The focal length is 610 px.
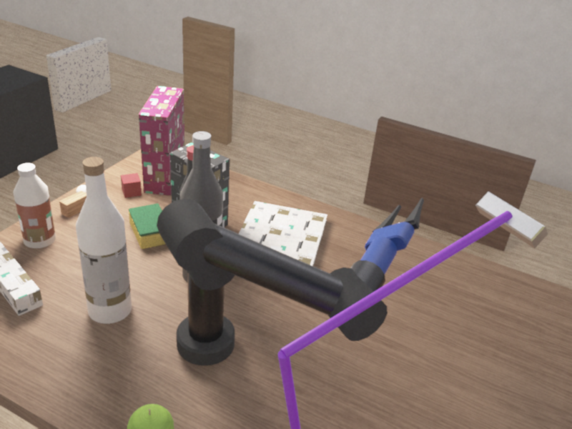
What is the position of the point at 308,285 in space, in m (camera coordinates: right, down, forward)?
(0.032, 0.101, 0.863)

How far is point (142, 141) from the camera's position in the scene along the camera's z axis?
1331mm

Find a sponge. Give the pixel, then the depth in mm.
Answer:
(146, 225), 1237 mm

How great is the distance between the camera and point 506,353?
106.9 centimetres

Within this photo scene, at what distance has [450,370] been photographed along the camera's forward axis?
1.025 metres

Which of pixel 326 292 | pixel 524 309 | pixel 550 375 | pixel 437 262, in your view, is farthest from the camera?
pixel 524 309

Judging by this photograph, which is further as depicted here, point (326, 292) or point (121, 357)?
point (121, 357)

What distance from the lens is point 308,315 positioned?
3.640ft

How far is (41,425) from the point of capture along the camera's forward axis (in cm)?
89.4

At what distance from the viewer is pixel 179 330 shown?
39.60 inches

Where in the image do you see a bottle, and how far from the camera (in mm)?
(103,249), 966 mm

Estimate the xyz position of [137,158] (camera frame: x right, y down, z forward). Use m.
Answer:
(-0.377, -0.142, 1.537)

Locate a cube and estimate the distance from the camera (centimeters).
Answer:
(131, 185), 137.1 centimeters

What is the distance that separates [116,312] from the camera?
104.9 centimetres

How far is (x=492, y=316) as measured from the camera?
1.146 m

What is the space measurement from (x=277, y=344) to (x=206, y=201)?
275 millimetres

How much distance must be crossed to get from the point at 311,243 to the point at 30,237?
56.2 centimetres

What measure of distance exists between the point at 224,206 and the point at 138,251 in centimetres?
20.0

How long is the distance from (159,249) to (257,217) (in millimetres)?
227

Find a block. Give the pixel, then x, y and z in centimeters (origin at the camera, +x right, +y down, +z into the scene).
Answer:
(73,204), at (-45.6, -2.2, 129.7)

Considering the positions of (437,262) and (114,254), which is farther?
(114,254)
